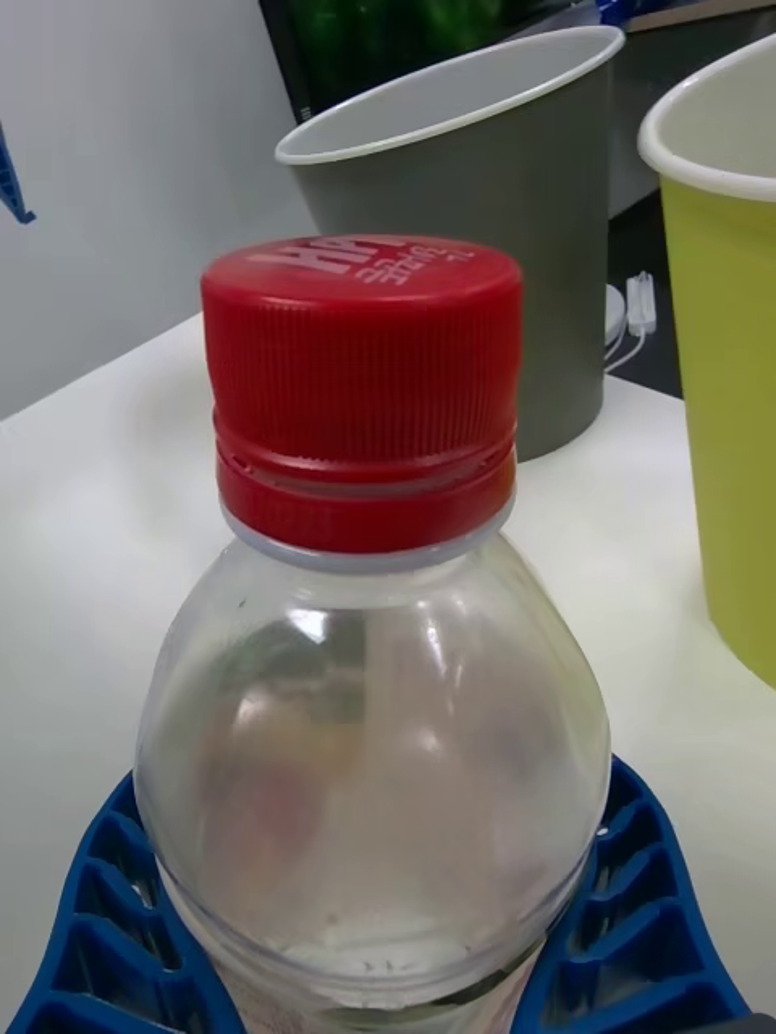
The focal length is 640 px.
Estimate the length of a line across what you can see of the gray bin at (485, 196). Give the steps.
True span: about 23.8 cm
Edge pixels: (431, 66), (603, 348)
Span in the image = sqrt((603 - 431)^2 + (348 - 66)^2) = 330 px
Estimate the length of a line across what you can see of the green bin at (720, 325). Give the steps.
True span: about 23.4 cm
Edge pixels: (707, 67), (707, 605)
Span in the image = 605 - 67 = 538 px
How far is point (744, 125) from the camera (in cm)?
24.4
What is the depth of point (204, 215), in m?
1.67
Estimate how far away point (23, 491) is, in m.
0.67
